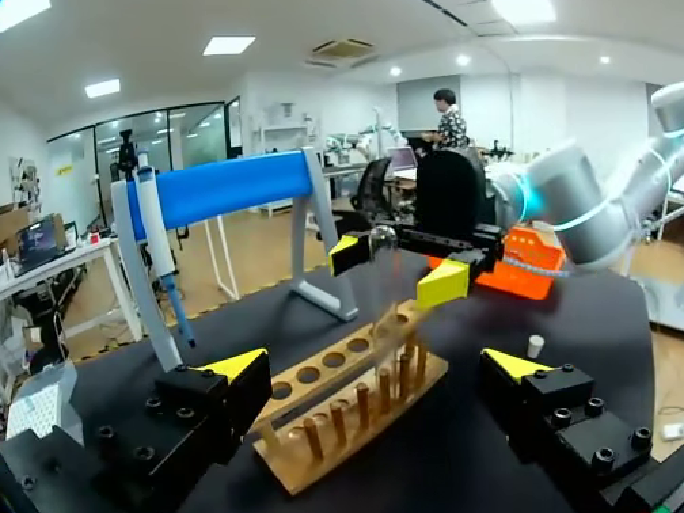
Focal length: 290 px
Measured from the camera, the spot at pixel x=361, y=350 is 28.5 cm away.
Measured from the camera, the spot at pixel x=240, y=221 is 441.9 cm away.
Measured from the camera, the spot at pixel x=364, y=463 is 22.7 cm away.
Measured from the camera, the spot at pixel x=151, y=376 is 33.9 cm away.
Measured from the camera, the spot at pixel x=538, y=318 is 39.3 cm away.
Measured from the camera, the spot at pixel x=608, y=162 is 291.6 cm away.
